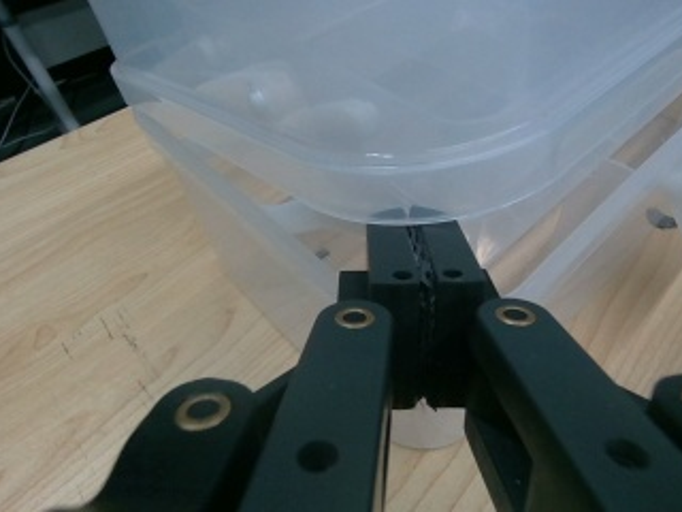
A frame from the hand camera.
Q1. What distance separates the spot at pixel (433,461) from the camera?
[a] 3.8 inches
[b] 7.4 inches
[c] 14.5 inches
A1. [b] 7.4 inches

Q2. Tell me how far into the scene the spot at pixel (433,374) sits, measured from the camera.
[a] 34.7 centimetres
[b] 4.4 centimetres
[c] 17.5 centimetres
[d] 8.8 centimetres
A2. [d] 8.8 centimetres

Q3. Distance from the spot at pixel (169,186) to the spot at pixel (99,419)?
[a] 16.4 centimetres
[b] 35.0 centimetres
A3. [a] 16.4 centimetres

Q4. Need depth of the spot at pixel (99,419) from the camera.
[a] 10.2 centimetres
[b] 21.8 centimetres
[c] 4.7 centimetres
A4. [b] 21.8 centimetres

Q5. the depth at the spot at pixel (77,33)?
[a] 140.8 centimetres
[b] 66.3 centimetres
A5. [a] 140.8 centimetres

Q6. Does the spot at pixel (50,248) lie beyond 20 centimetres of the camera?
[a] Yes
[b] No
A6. [a] Yes

